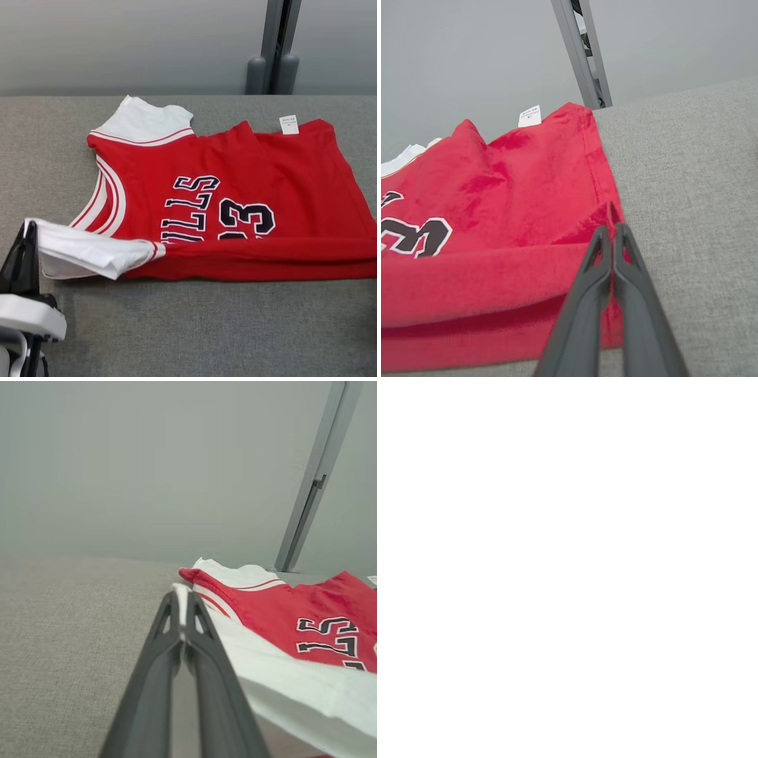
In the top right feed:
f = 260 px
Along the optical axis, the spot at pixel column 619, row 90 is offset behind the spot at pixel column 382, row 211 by 31.4 cm.
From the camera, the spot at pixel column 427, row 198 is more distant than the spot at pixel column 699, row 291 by 10.5 cm.
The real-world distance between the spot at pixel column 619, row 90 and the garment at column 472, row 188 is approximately 43.6 cm.
